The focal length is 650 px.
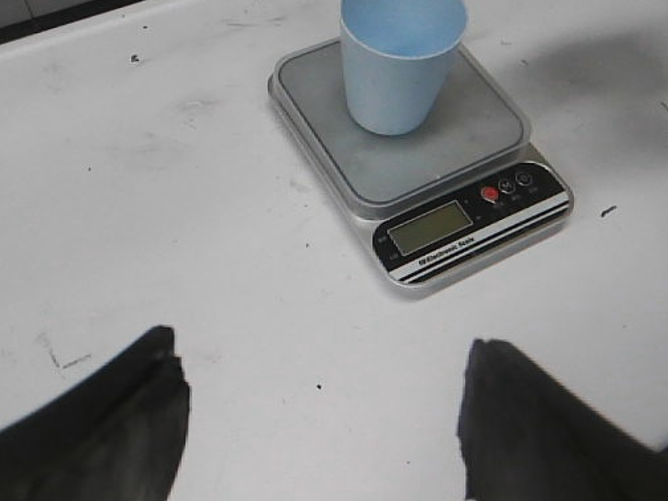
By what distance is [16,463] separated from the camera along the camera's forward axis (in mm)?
73

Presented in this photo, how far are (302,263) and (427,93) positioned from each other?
134 mm

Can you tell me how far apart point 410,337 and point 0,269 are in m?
0.26

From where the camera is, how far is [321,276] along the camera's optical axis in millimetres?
423

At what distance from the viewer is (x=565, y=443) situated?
0.08 metres

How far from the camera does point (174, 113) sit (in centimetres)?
48.5

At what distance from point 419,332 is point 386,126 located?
0.13 meters

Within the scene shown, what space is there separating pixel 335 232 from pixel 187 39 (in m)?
0.22

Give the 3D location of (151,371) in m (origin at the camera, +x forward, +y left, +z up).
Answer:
(0.099, 0.028, -0.018)

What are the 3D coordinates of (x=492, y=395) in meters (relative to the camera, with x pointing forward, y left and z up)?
(0.106, -0.025, -0.023)

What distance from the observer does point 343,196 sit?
0.42 metres

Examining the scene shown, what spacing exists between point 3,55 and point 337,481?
0.41 meters

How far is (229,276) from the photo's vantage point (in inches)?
16.54

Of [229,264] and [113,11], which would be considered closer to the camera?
[229,264]

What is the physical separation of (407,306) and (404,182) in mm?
80

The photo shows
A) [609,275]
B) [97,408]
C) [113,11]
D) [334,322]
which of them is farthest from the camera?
[113,11]

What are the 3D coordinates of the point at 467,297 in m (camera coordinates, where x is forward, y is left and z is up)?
(0.420, -0.086, -0.030)

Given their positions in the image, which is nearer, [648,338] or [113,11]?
[648,338]

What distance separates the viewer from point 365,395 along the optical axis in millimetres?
385

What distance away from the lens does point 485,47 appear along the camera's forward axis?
537 mm

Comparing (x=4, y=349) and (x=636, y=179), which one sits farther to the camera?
(x=636, y=179)

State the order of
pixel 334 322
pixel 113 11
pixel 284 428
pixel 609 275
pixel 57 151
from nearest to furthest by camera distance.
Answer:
pixel 284 428
pixel 334 322
pixel 609 275
pixel 57 151
pixel 113 11

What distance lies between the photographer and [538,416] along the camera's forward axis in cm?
9.1
